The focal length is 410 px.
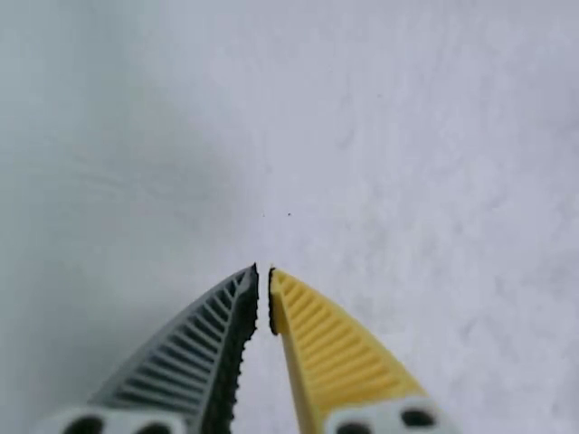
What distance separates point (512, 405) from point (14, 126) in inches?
10.54

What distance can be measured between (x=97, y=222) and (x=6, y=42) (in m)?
0.11

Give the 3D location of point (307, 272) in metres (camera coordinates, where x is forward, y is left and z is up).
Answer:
(0.185, -0.008, -0.024)

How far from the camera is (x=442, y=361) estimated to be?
0.17 meters

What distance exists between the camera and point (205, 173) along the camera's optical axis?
193mm

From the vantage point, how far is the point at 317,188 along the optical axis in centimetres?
18.4

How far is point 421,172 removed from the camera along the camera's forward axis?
17.7cm

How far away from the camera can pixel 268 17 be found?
188 mm

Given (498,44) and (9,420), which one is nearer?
(498,44)

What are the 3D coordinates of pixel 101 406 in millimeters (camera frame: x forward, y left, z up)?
(78, 36, -36)

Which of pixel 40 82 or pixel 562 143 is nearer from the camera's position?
pixel 562 143

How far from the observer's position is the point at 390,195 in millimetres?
179

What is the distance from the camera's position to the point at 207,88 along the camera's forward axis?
0.19 meters

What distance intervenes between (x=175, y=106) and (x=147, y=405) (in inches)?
5.85

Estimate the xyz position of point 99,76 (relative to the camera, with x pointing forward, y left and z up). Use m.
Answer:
(0.201, 0.093, 0.070)

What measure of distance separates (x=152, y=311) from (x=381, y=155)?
13.0 centimetres

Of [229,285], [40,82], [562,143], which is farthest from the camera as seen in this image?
[40,82]

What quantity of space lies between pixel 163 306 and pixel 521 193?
0.17 metres

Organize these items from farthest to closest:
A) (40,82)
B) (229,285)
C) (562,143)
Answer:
(40,82) → (562,143) → (229,285)

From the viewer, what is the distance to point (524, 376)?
17.0 cm

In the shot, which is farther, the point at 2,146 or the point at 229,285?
the point at 2,146

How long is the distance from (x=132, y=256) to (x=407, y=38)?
161 millimetres

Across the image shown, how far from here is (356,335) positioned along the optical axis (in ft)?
0.34
